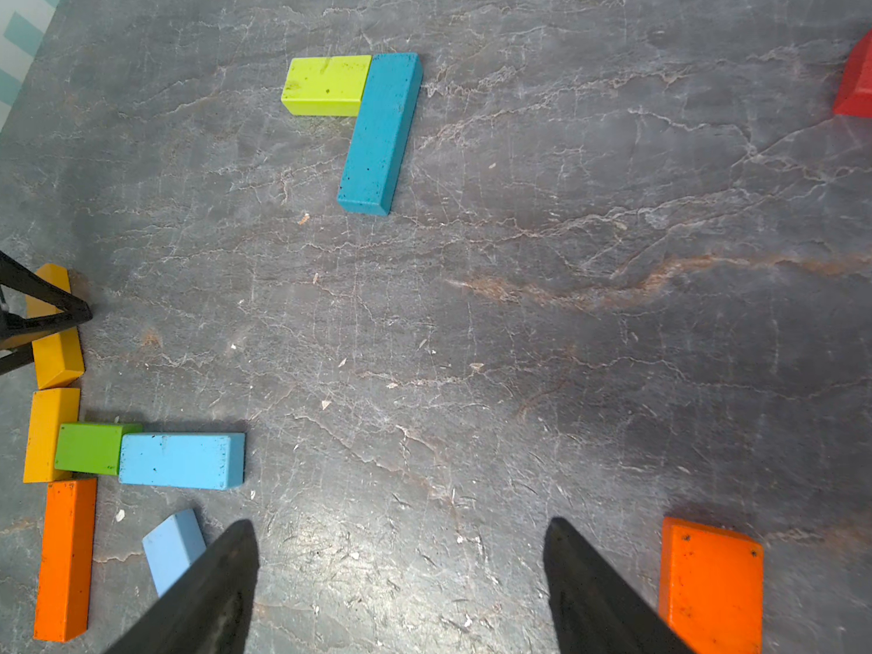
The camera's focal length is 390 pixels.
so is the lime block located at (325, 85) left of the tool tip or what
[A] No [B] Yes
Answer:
[B] Yes
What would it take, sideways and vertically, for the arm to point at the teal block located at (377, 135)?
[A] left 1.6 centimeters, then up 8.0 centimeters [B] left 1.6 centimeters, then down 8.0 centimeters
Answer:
[A] left 1.6 centimeters, then up 8.0 centimeters
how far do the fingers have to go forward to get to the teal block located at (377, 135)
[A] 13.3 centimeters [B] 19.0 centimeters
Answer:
[B] 19.0 centimeters
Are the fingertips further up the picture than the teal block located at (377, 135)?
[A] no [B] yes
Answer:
[A] no
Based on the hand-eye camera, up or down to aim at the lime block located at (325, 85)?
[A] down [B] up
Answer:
[B] up
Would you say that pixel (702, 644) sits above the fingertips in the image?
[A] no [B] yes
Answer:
[A] no
